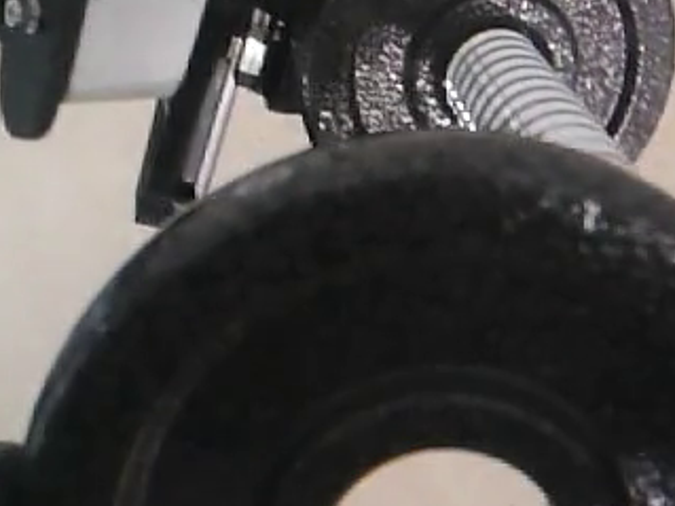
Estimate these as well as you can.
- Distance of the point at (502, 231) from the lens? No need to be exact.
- 9 centimeters or so.
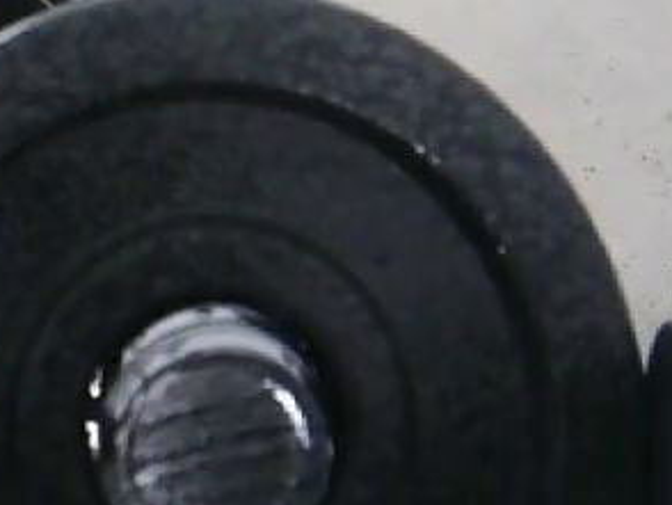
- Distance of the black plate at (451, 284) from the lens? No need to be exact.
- 10 centimeters or so.
